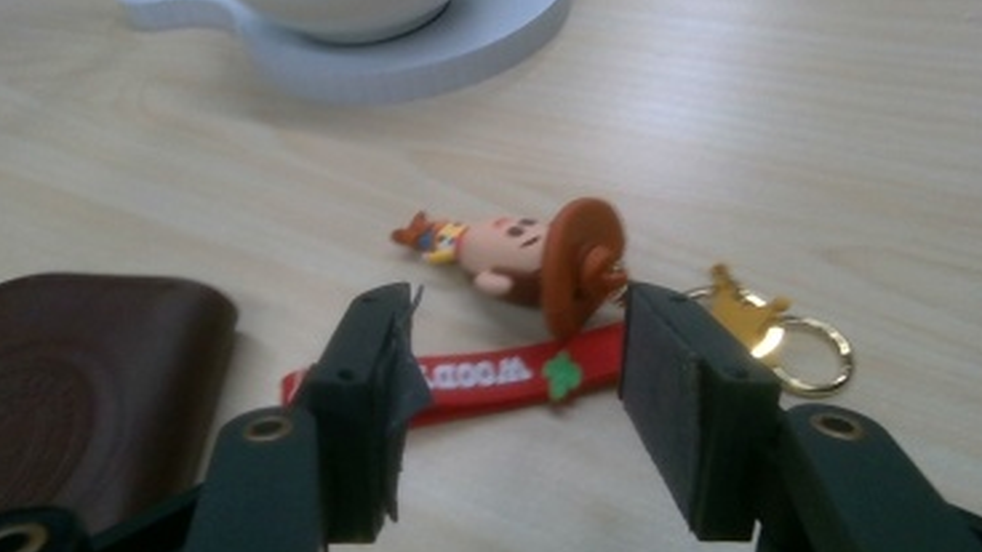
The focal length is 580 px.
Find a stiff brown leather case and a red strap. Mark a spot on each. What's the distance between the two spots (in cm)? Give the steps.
Stiff brown leather case: pixel (65, 369), depth ~ 14.6 cm
Red strap: pixel (500, 380), depth ~ 14.9 cm
Offset across the image ~ 11.0 cm
Depth offset = 14.9 - 14.6 = 0.3 cm
Total distance = sqrt(offset across the image**2 + depth offset**2) = sqrt(11.0**2 + 0.3**2) = 11.0 cm
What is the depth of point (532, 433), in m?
0.143
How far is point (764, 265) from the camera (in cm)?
16.3
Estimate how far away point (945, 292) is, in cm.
15.0
